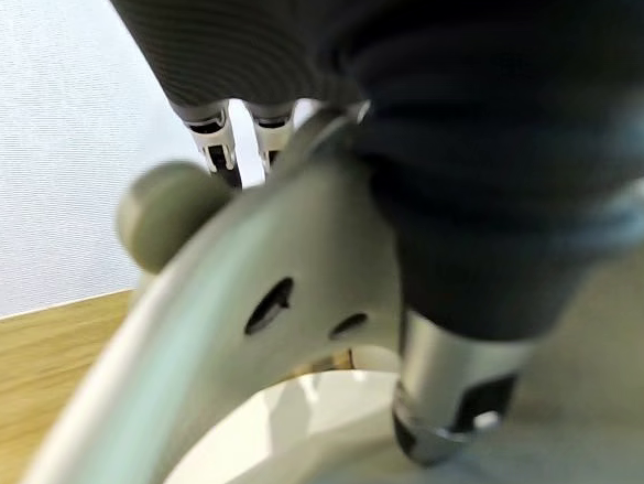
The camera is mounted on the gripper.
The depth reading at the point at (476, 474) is 83 mm.
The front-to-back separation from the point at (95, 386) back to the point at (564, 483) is 28 mm.
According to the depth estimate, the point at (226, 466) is 111 mm from the camera.
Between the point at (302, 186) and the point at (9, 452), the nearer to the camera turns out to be the point at (302, 186).
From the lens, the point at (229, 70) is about 79 mm away.
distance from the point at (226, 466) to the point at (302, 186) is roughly 101 mm
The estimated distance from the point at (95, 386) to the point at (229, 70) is 67 mm.
